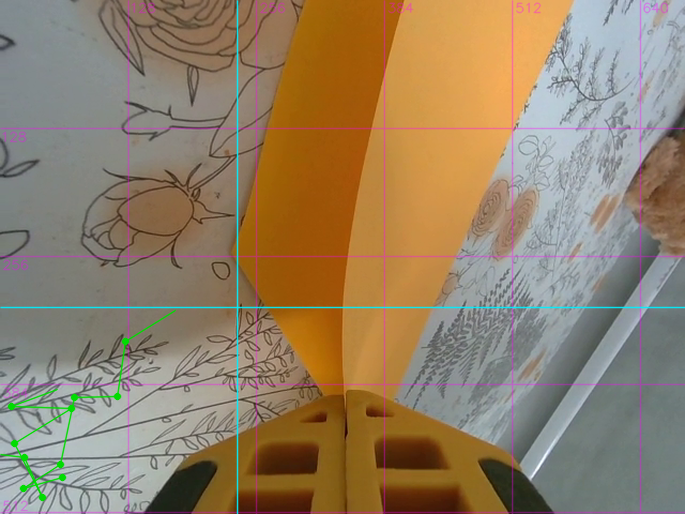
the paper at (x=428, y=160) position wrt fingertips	right by 21mm, up by 48mm and forward by 38mm
